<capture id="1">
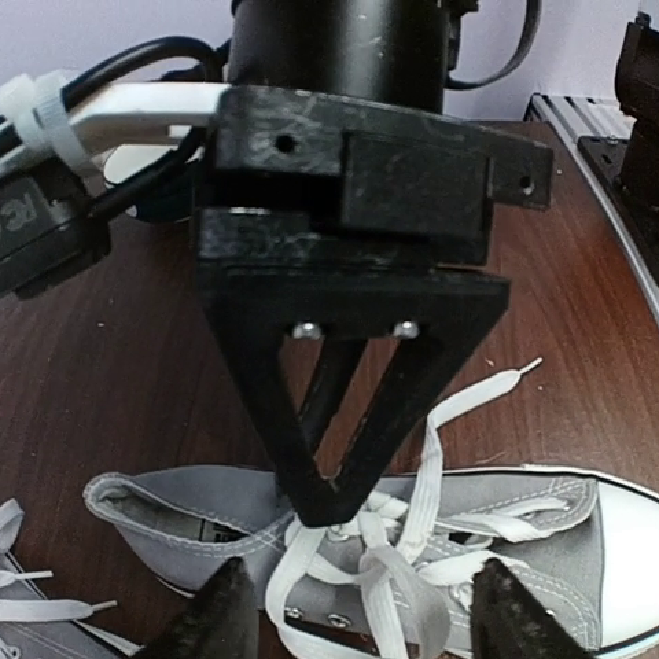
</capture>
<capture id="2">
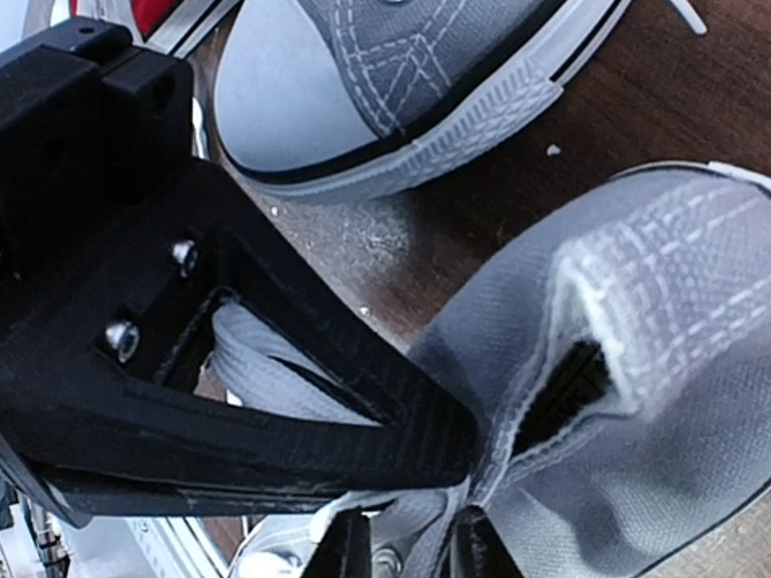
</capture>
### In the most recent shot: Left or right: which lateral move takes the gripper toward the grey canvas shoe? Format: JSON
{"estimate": "right"}

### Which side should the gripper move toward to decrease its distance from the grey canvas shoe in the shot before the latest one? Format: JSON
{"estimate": "right"}

